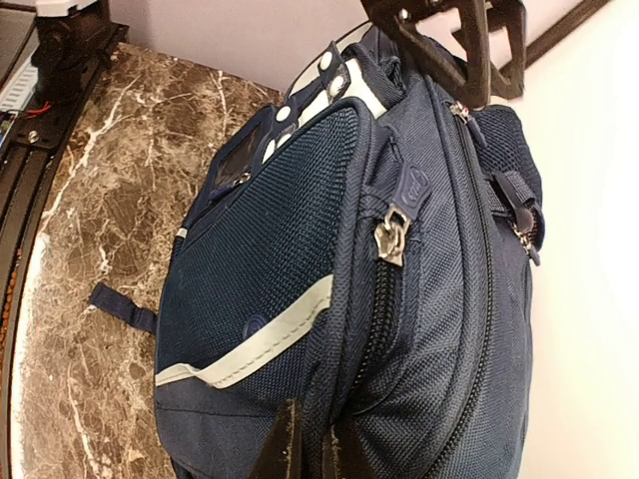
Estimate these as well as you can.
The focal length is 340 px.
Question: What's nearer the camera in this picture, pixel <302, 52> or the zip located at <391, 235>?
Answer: zip located at <391, 235>

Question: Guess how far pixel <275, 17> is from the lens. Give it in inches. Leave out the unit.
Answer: 19.8

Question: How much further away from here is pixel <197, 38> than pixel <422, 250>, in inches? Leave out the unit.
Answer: 16.1

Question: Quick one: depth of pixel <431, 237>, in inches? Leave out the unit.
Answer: 4.4

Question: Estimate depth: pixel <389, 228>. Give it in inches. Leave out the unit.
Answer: 4.0

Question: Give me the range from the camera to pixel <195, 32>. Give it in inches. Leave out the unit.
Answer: 19.9

